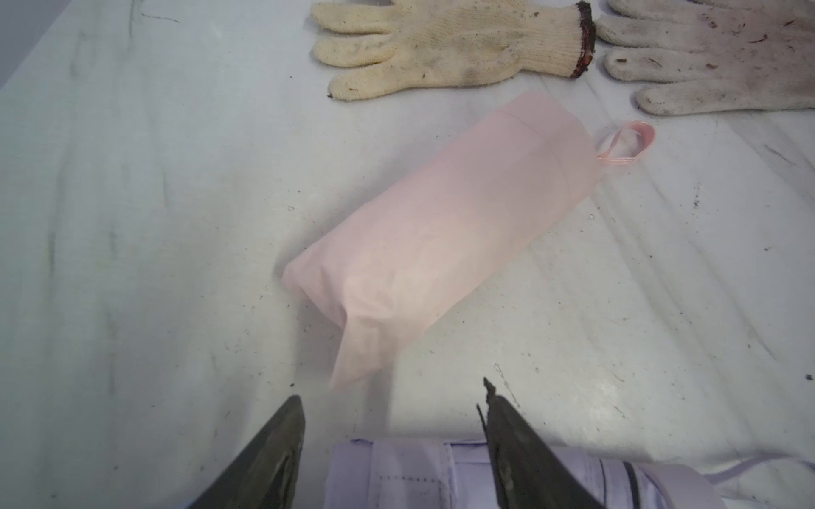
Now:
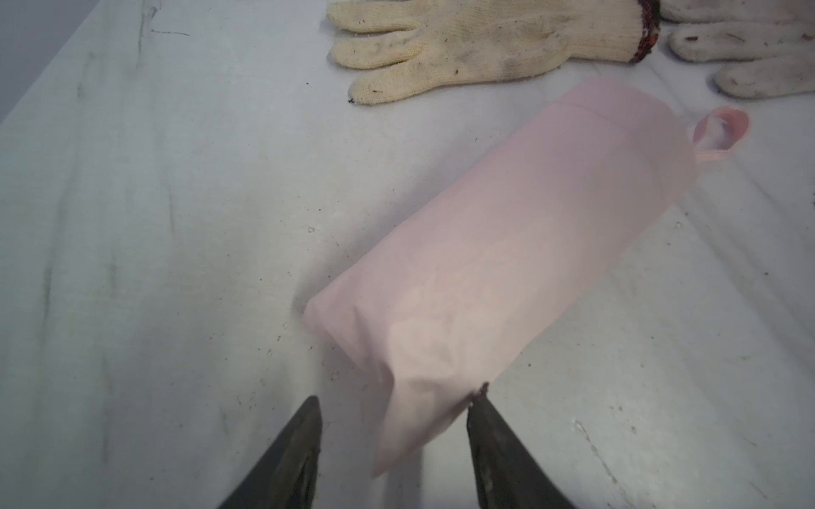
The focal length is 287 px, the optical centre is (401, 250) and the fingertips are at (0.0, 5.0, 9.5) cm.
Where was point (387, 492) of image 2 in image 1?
[361, 415]
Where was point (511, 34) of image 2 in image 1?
[472, 45]
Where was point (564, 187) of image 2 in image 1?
[492, 180]
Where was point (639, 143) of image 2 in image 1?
[553, 148]
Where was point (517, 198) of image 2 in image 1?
[456, 187]
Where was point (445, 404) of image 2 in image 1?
[387, 338]
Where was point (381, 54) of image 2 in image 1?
[358, 55]
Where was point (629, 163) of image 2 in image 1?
[544, 164]
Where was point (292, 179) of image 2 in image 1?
[274, 163]
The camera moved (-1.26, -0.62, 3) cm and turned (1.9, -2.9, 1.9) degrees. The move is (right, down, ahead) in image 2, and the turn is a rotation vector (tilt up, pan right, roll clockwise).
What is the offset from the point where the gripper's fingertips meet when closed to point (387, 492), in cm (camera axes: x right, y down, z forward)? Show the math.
Match in image 1: (361, 415)
Lens distortion: small
With the camera's turn undone = (361, 415) rotated by (-1.9, 2.9, -1.9) degrees = (381, 428)
Parallax in y = 428 − 492 = -64 px
Pixels from centre = 428 − 250 = 178 px
Depth = (focal length × move down − pixels from centre × move ahead) / parallax = (287 × (-0.62) − 178 × 3) / (-64) = (-177.94 − 534) / (-64) = -711.94 / (-64) = 11.1 cm
Right of the camera ≈ -0.5 cm
Down from the camera ≈ 8.8 cm
Offset = (right, down, depth) − fingertips = (-0.5, 8.8, 11.1) − (0.0, 5.0, 9.5) = (-0.5, 3.8, 1.6) cm
Would the fingertips close on that exact spot? no
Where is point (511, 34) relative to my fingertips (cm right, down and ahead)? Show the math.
Match in image 1: (472, 45)
Lens distortion: small
With the camera's turn undone = (472, 45) rotated by (-1.9, 2.9, -1.9) degrees = (479, 54)
Parallax in x = 479 − 511 = -32 px
Pixels from centre = 479 − 401 = 78 px
Depth = (focal length × move right − pixels from centre × move ahead) / parallax = (287 × (-1.26) − 78 × 3) / (-32) = (-361.62 − 234) / (-32) = -595.62 / (-32) = 18.6 cm
Right of the camera ≈ 7.2 cm
Down from the camera ≈ -13.2 cm
Offset = (right, down, depth) − fingertips = (7.2, -13.2, 18.6) − (0.0, 5.0, 9.5) = (7.2, -18.2, 9.1) cm
Would the fingertips close on that exact spot? no
